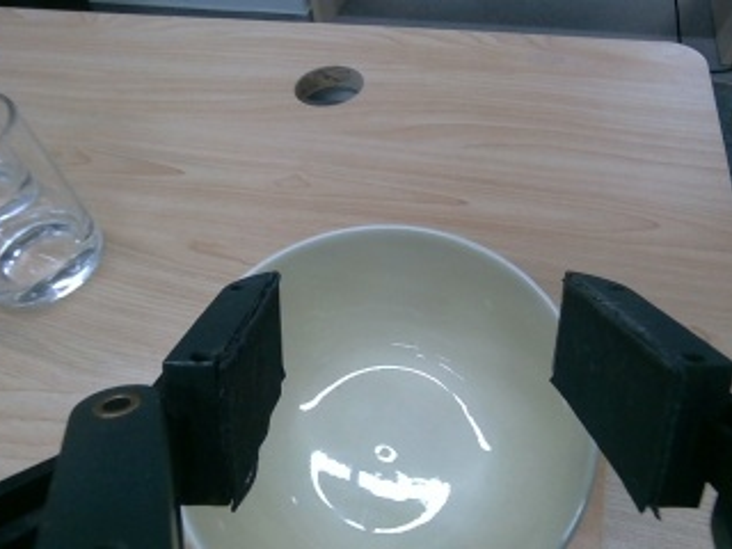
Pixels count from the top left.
How far from the camera would you say point <589, 35> is?
=> Maybe 137.3 centimeters.
Which is nearer in depth, point <99, 293> or point <239, 94>?
=> Looks like point <99, 293>.
Could you estimate how far point <415, 410> is from the camera?
=> I'd estimate 19.2 centimeters.
Compute the norm of the vector from point <99, 293> to point <239, 94>.
=> Approximately 17.6 centimeters.
Find the real distance, not the image one, between point <42, 239> and point <396, 309>.
=> roughly 17.8 centimeters
